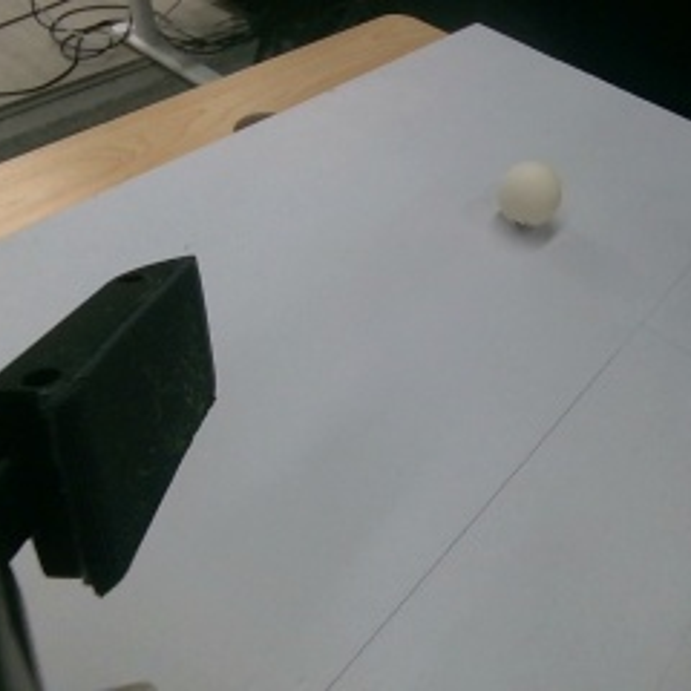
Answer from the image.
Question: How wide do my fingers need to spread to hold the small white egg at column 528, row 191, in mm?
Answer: Around 37 mm across.

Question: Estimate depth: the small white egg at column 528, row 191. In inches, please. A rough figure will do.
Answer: Approximately 15 in.

